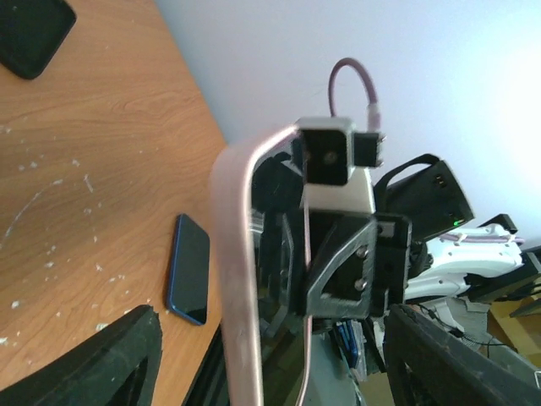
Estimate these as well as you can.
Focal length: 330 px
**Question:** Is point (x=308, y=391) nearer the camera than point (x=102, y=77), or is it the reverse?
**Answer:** Point (x=102, y=77)

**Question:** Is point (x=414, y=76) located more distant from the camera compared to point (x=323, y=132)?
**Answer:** Yes

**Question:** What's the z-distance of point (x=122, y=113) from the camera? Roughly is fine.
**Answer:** 439 mm

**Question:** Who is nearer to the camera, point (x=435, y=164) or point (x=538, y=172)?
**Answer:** Point (x=435, y=164)

